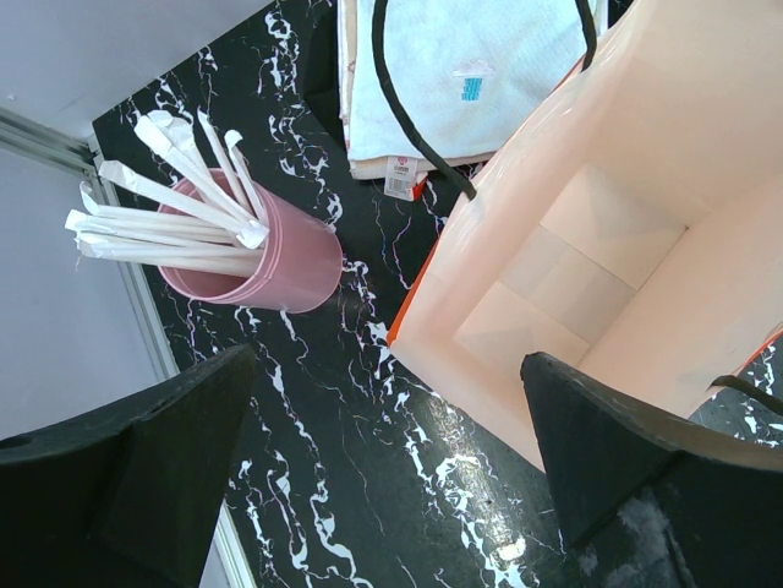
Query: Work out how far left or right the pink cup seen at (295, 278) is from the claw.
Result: Roughly 8.5 centimetres to the left.
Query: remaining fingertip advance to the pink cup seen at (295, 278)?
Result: Approx. 20.1 centimetres.
